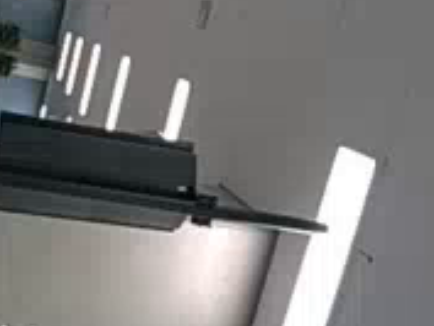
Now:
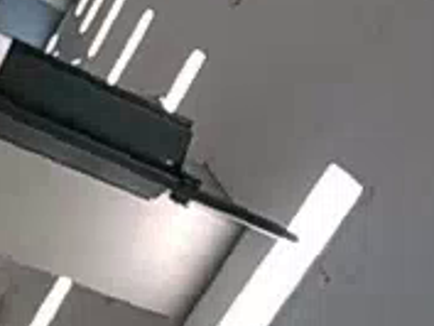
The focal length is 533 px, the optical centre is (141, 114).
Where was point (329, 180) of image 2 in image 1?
[342, 163]
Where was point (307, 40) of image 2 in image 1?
[280, 38]
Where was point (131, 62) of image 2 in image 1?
[121, 109]
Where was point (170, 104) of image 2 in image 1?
[169, 135]
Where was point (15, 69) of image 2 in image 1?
[10, 140]
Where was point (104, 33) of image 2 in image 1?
[89, 89]
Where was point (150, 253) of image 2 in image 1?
[192, 286]
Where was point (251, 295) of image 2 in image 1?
[301, 298]
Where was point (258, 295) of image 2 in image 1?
[309, 296]
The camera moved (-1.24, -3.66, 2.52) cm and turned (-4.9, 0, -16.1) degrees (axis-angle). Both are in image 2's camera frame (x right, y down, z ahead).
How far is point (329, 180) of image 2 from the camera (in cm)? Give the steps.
In image 1: (342, 163)
Lens distortion: small
With the camera's turn undone = (342, 163) rotated by (4.9, 0, 16.1) degrees = (325, 171)
Shift in y = 171 - 180 = -9 px, too small to triangulate
Estimated depth ~ 239.8 cm
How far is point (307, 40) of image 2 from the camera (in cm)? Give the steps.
In image 1: (280, 38)
Lens distortion: small
With the camera's turn undone = (280, 38) rotated by (4.9, 0, 16.1) degrees = (304, 34)
Shift in y = 34 - 40 = -6 px, too small to triangulate
Estimated depth ~ 307.1 cm
